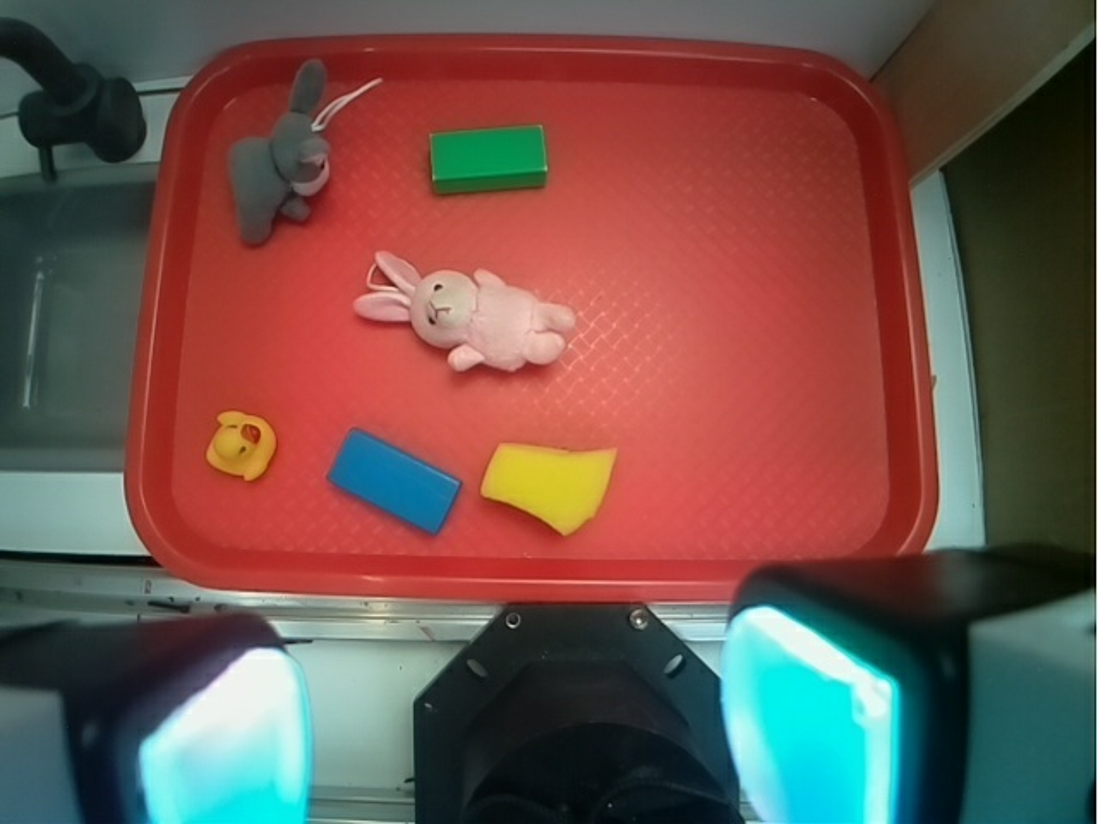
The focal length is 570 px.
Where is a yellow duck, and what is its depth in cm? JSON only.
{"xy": [242, 443], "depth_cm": 27.8}
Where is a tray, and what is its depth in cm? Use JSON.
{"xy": [910, 344], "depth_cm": 28.5}
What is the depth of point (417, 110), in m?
0.313
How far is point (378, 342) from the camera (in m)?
0.298
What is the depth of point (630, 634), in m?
0.264
